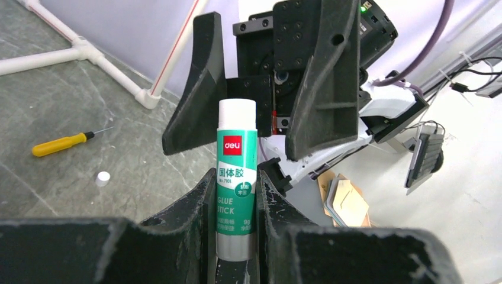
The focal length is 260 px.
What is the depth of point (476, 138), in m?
1.053
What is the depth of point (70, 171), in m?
0.439
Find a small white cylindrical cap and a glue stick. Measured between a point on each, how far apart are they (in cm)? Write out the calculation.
Small white cylindrical cap: at (237, 109), depth ≈ 11.4 cm
Glue stick: at (235, 133), depth ≈ 11.4 cm
Difference in the image plane ≈ 1.1 cm
Depth difference = 11.4 − 11.4 = 0.0 cm
Total distance = √(difference in the image plane² + depth difference²) = √(1.1² + 0.0²) = 1.1 cm
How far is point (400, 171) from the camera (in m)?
1.180
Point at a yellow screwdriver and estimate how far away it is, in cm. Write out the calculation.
Pixel: (63, 143)
Edges: (32, 153), (113, 127)
Apparent size = √((113 − 32)² + (153 − 127)²) = 85 px
Actual size ≈ 15.2 cm
Distance = focal length × actual size / apparent size = 260 × 15.2 / 85 = 46.5 cm
